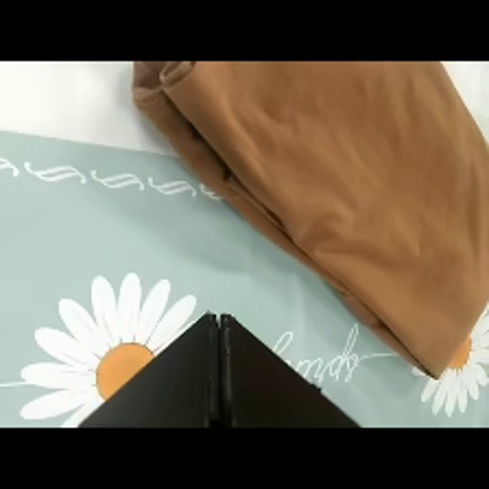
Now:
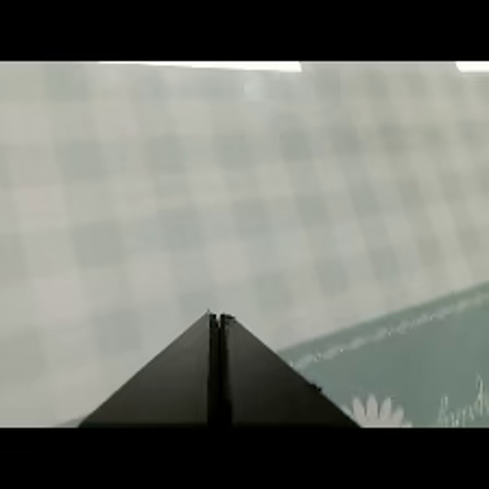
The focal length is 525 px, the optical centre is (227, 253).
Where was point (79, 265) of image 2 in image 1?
out of view
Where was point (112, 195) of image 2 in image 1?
out of view
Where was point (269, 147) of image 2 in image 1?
out of view
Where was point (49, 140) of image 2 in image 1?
out of view
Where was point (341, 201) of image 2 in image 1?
out of view
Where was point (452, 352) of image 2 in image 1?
out of view
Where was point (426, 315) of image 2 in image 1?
out of view
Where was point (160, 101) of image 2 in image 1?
out of view
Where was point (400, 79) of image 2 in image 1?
out of view
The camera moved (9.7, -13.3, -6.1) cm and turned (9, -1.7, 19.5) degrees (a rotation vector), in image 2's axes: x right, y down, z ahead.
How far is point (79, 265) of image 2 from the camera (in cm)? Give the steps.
Same point in image 1: out of view, so can't triangulate
Depth by eye ≈ 42.1 cm
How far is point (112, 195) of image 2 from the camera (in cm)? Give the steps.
Same point in image 1: out of view, so can't triangulate
Depth by eye ≈ 44.9 cm
